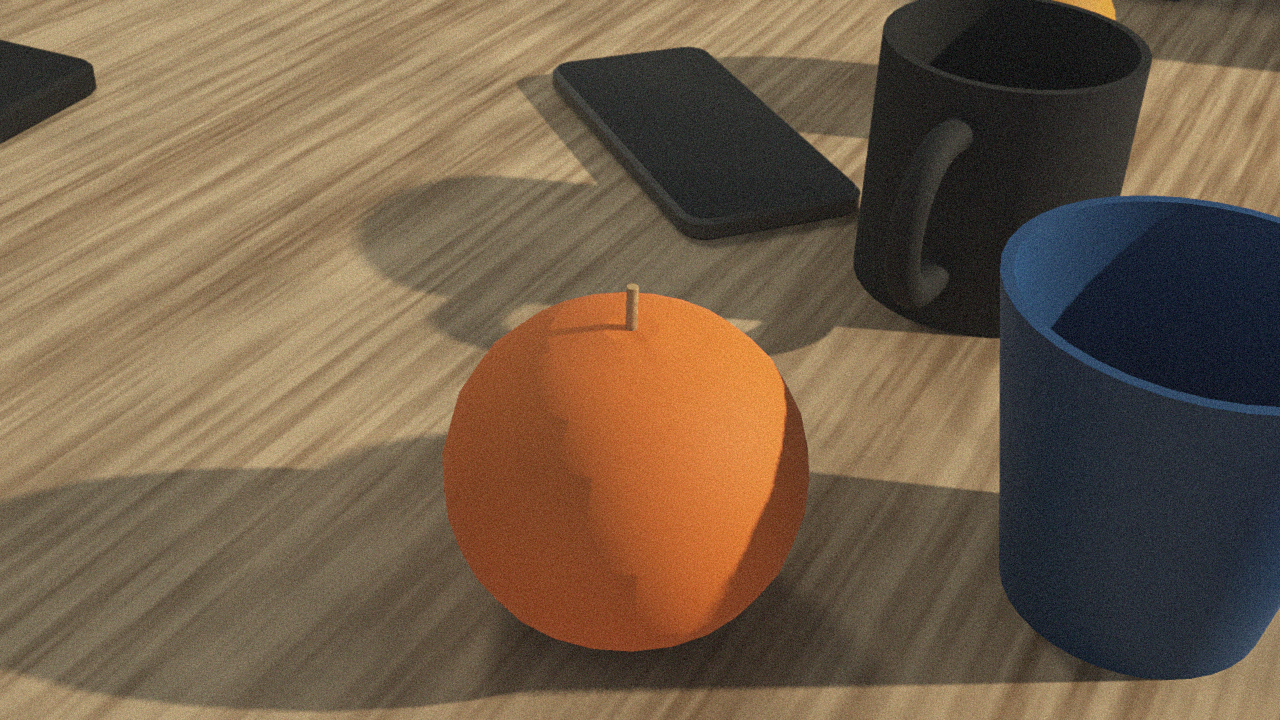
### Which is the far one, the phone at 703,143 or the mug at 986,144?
The phone.

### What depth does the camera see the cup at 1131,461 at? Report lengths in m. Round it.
0.31 m.

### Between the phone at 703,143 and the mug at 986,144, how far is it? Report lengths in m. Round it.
0.14 m.

